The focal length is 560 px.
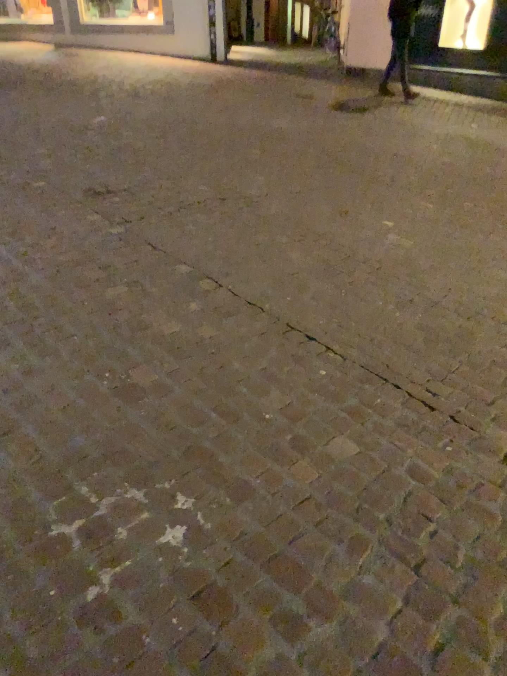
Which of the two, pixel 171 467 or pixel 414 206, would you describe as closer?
pixel 171 467

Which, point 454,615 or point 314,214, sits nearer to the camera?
point 454,615

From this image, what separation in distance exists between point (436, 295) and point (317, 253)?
76cm

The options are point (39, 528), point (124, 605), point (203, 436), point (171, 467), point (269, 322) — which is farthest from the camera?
point (269, 322)

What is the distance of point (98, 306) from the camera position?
2.55 m

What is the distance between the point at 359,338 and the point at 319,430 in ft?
2.38

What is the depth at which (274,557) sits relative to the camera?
1.49 m

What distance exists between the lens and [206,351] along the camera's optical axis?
232 centimetres

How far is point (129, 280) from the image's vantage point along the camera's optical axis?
2.81 meters

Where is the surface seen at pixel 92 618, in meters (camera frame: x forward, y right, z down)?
(1.30, -0.37, 0.67)

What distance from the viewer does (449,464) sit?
187cm

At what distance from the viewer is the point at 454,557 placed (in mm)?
1544

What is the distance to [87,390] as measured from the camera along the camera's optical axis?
2023 mm

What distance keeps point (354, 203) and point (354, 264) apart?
1.20m

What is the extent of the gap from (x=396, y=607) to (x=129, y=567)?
26.8 inches

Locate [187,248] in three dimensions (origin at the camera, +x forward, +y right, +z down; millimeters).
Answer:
(3230, -376, -478)

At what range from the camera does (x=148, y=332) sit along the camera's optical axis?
7.87 ft

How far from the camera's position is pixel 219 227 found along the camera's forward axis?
358 cm

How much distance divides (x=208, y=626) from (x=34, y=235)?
252 centimetres

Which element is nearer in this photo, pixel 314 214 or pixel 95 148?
pixel 314 214

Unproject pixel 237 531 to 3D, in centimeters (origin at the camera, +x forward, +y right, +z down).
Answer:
(156, -4, 56)

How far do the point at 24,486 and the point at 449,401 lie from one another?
5.10ft

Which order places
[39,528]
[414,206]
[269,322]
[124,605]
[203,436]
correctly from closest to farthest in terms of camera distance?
[124,605] → [39,528] → [203,436] → [269,322] → [414,206]
